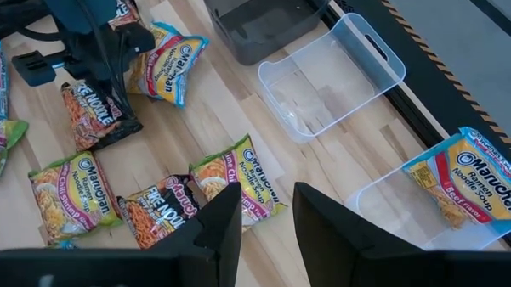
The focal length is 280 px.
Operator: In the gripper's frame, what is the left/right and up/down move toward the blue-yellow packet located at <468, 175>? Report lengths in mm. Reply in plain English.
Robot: The gripper should go 295 mm right and 109 mm down.
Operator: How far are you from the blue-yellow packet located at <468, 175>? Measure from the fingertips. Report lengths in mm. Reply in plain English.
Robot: I'd put it at 396 mm.
